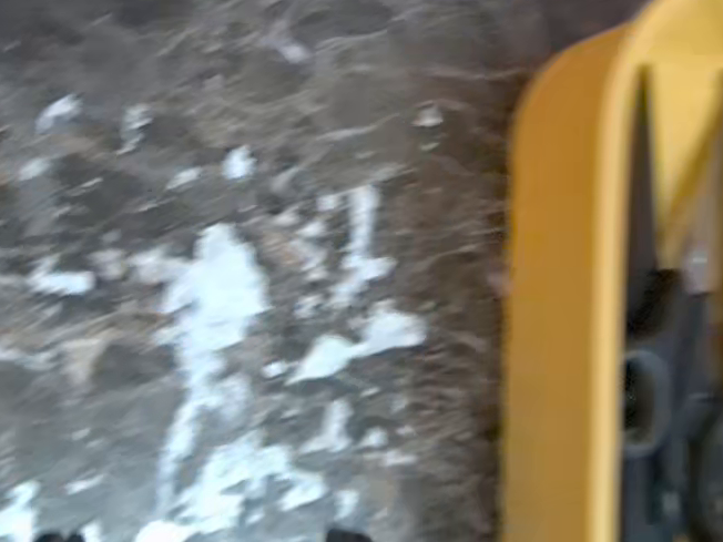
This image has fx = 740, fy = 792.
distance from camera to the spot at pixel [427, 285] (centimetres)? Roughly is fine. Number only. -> 28
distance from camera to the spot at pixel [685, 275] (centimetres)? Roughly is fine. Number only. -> 30
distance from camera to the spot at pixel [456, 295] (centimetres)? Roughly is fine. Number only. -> 28
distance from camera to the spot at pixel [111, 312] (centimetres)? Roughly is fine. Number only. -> 23
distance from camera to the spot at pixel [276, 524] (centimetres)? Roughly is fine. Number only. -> 26
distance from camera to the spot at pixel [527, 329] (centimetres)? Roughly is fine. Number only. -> 26
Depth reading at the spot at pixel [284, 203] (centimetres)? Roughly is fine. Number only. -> 25
